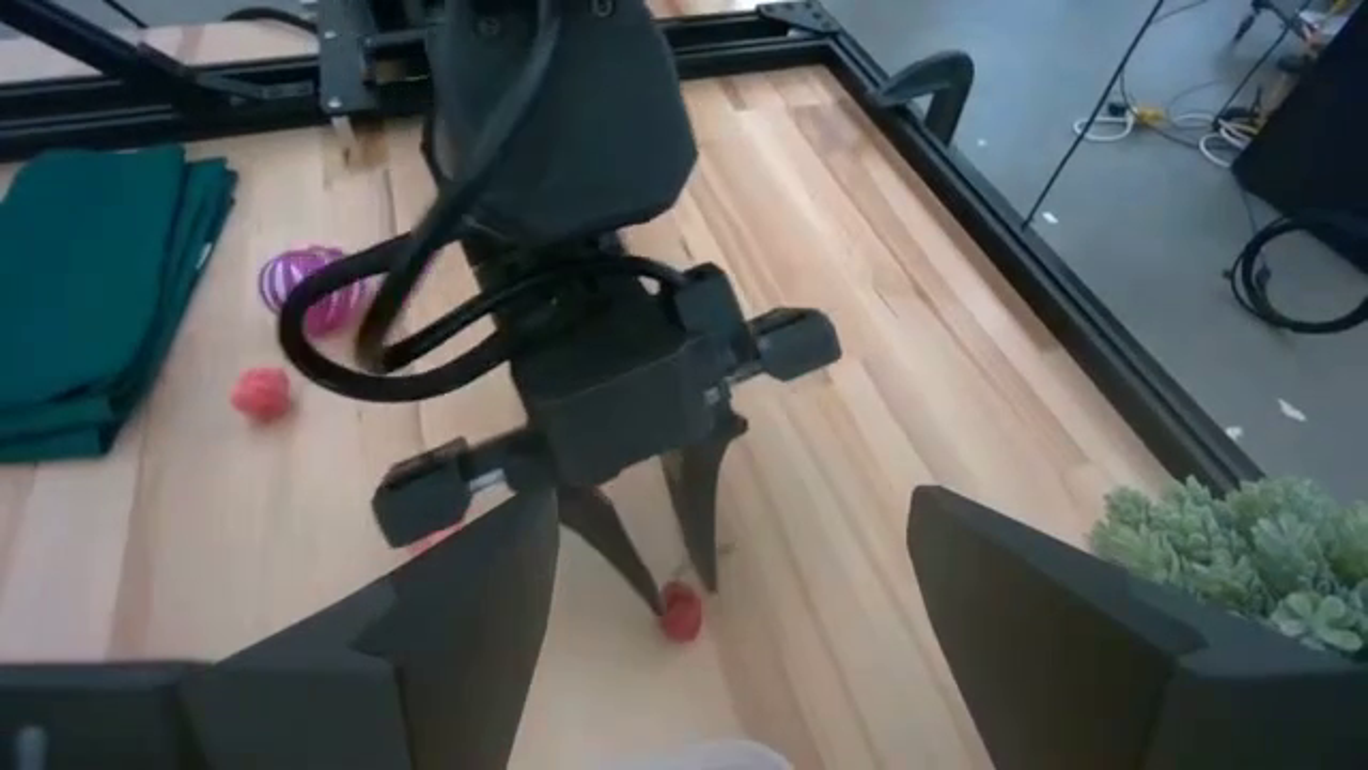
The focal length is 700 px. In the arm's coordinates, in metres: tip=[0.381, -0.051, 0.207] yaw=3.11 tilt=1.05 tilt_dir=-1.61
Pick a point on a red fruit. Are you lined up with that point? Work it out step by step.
Red fruit: at (680, 621)
Going straight down, the gripper lands: below the picture
Offset right in the picture: about -0.007 m
Offset up in the picture: about 0.059 m
Picture right, in the arm's axes = (cos(yaw), sin(yaw)) = (cos(3.11), sin(3.11)) = (-1.000, 0.032)
Picture up, in the arm's axes = (-sin(yaw), cos(yaw)) = (-0.032, -1.000)
Move = offset right * picture right + offset up * picture up = -0.007 * (-1.000, 0.032) + 0.059 * (-0.032, -1.000) = (0.005, -0.059) m
Target = tip + move = (0.381, -0.051) + (0.005, -0.059) = (0.386, -0.110) m
Length of the move = sqrt(0.005^2 + (-0.059)^2) = 0.059 m
Lined up (within 0.02 m)? 0.059 >= 0.02, so no
